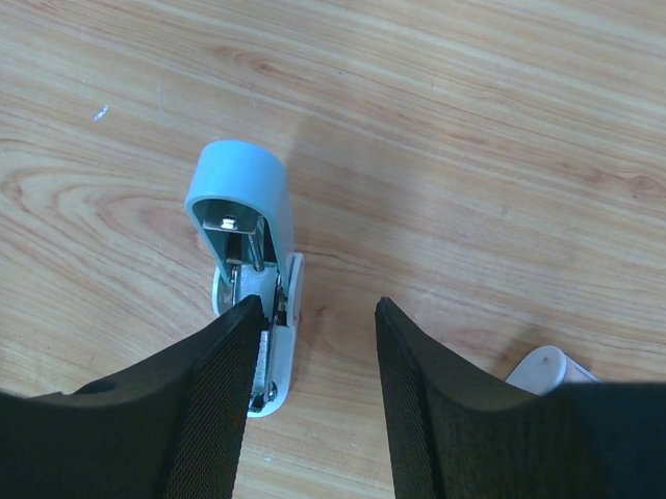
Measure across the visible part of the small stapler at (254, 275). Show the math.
Actual span ≈ 3.3 cm
Edges: (212, 285), (304, 264)
Apparent span = sqrt((304 - 212)^2 + (285 - 264)^2) = 94 px
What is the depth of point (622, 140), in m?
0.161
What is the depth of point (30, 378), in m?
0.182
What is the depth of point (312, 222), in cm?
16.9
